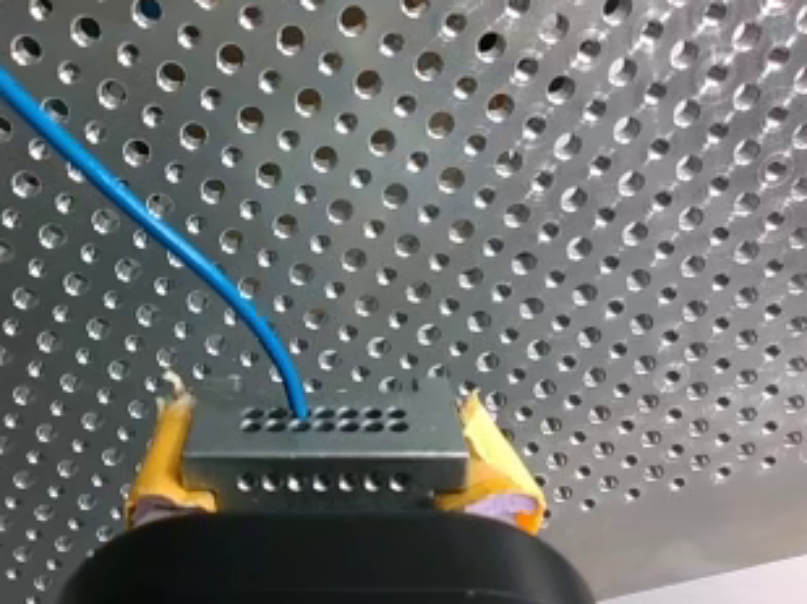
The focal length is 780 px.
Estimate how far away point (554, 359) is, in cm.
31.5
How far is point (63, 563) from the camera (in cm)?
36.3
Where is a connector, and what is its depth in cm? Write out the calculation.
Position in the image: (330, 461)
Endpoints: (189, 441), (463, 448)
Span in the image = √((463 - 189)² + (448 - 441)²) = 274 px
Actual span ≈ 4.0 cm
Distance = focal length × actual span / span in the image = 780 × 4.0 / 274 = 11.4 cm
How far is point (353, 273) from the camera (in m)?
0.291
